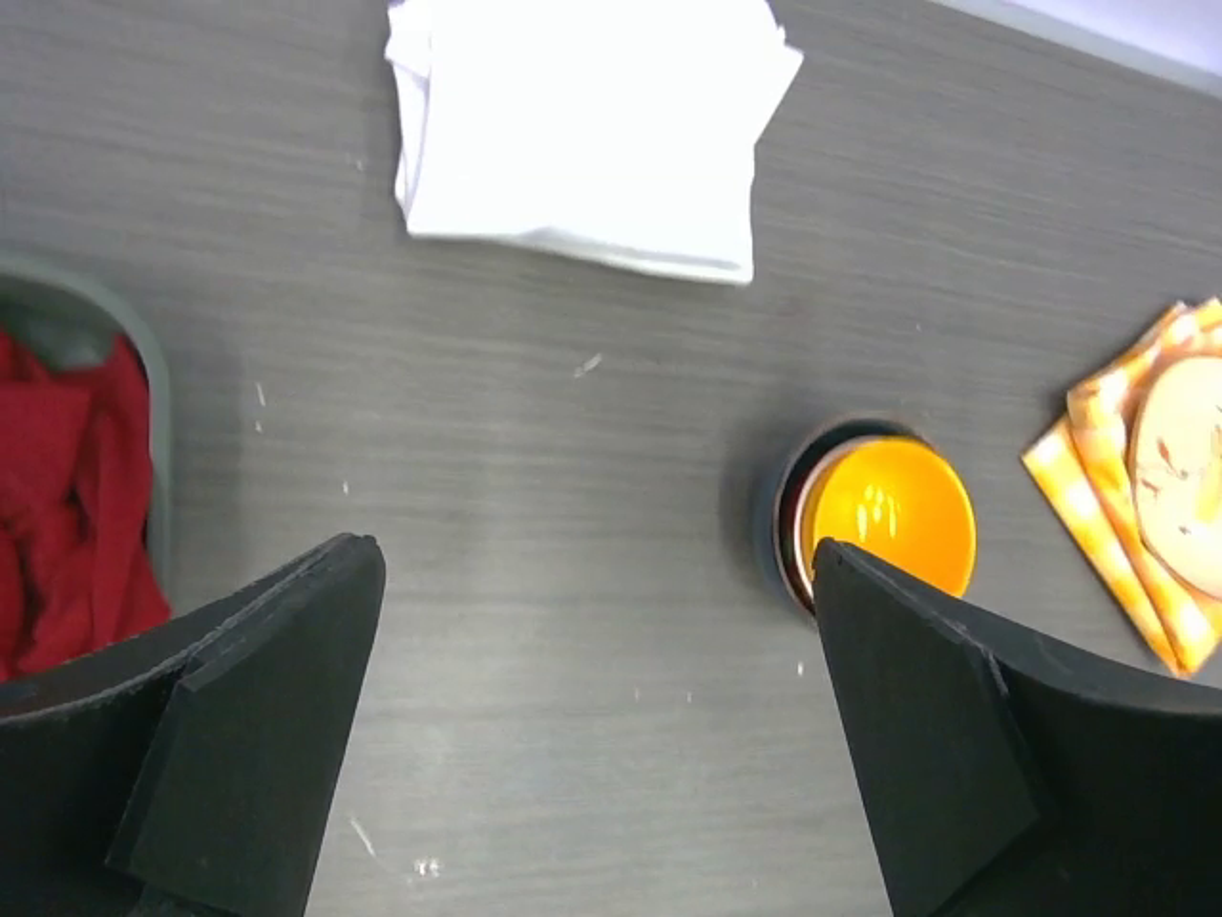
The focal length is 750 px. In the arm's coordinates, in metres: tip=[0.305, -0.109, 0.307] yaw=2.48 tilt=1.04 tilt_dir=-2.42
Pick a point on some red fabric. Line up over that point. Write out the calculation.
Red fabric: pixel (79, 587)
Where the gripper would land: (438, 562)
Offset right in the picture ≈ -0.151 m
Offset up in the picture ≈ -0.011 m
Picture right, in the arm's axes = (cos(yaw), sin(yaw)) = (cos(2.48), sin(2.48)) = (-0.789, 0.614)
Picture up, in the arm's axes = (-sin(yaw), cos(yaw)) = (-0.614, -0.789)
Move = offset right × picture right + offset up × picture up = -0.151 × (-0.789, 0.614) + (-0.011) × (-0.614, -0.789) = (0.126, -0.084) m
Goal = tip + move = (0.305, -0.109) + (0.126, -0.084) = (0.431, -0.193) m
Distance to move = √(0.126² + (-0.084)²) = 0.151 m
Lined up to begin with (within 0.02 m)? 0.151 ≥ 0.02, so no
